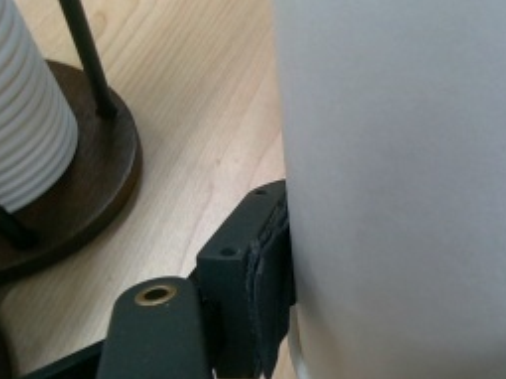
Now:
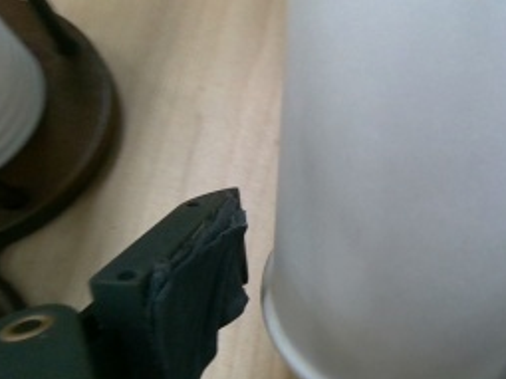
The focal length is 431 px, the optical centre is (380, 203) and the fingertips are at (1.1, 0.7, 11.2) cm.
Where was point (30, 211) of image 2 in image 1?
[37, 253]
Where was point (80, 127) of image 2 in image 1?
[101, 182]
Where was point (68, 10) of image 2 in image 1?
[114, 82]
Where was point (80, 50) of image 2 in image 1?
[117, 115]
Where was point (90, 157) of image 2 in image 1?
[104, 210]
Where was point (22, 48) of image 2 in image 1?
[67, 106]
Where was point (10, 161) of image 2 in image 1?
[30, 204]
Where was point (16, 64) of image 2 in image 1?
[60, 115]
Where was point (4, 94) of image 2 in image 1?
[43, 143]
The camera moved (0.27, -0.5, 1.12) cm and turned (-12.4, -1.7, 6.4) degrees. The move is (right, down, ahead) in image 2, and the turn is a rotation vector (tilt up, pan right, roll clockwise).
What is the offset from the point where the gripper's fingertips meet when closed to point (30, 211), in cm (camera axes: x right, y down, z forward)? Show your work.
Same point in image 1: (37, 253)
Lens distortion: small
With the camera's turn undone = (37, 253) rotated by (12.4, 1.7, -6.4) degrees = (63, 196)
Parallax in x = 63 − 30 = 33 px
Pixels from centre = 63 − 380 = -317 px
Depth = (focal length × move right − pixels from centre × move ahead) / parallax = (431 × 0.27 − (-317) × 1.12) / 33 = (116.37 − (-355.04)) / 33 = 471.41 / 33 = 14.3 cm
Right of the camera ≈ -11.8 cm
Down from the camera ≈ 0.3 cm
Offset = (right, down, depth) − fingertips = (-11.8, 0.3, 14.3) − (1.1, 0.7, 11.2) = (-12.9, -0.4, 3.1) cm
Between the fingers? no
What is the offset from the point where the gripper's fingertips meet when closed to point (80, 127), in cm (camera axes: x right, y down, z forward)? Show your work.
Same point in image 1: (101, 182)
Lens distortion: small
With the camera's turn undone = (101, 182) rotated by (12.4, 1.7, -6.4) degrees = (106, 119)
Parallax in x = 106 − 80 = 26 px
Pixels from centre = 106 − 380 = -274 px
Depth = (focal length × move right − pixels from centre × move ahead) / parallax = (431 × 0.27 − (-274) × 1.12) / 26 = (116.37 − (-306.88)) / 26 = 423.25 / 26 = 16.3 cm
Right of the camera ≈ -11.5 cm
Down from the camera ≈ -2.9 cm
Offset = (right, down, depth) − fingertips = (-11.5, -2.9, 16.3) − (1.1, 0.7, 11.2) = (-12.6, -3.6, 5.1) cm
Between the fingers? no
